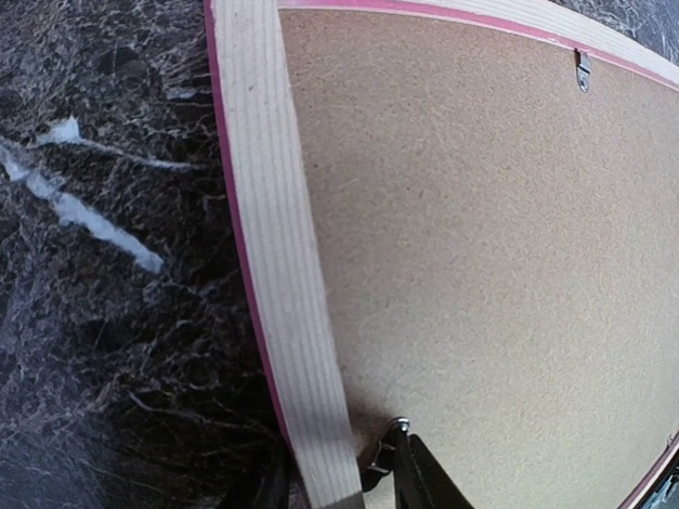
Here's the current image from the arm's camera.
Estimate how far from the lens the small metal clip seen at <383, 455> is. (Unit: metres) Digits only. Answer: 0.098
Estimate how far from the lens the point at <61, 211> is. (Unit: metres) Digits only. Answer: 0.070
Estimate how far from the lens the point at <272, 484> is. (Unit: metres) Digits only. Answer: 0.070
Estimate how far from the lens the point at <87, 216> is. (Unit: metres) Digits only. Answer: 0.072
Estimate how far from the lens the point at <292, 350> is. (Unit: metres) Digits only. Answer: 0.079
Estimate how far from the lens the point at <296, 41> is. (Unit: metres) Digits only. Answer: 0.082
